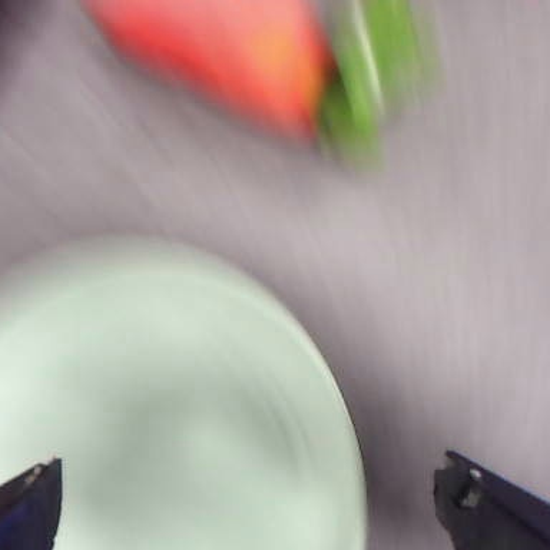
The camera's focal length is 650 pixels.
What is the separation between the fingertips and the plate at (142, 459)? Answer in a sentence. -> The plate at (142, 459) sits 16.4 cm from the gripper's fingertips.
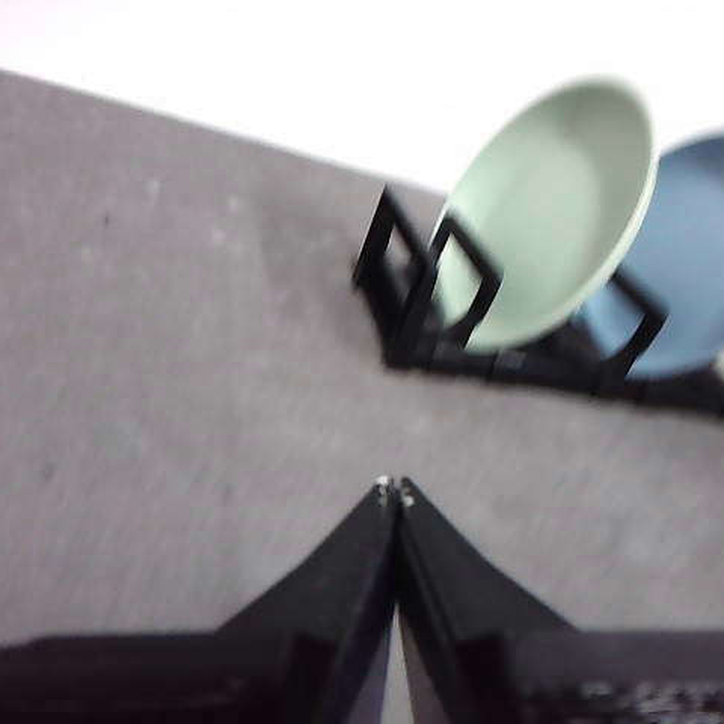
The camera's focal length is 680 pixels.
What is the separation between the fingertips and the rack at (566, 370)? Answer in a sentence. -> The rack at (566, 370) sits 39.0 cm from the gripper's fingertips.
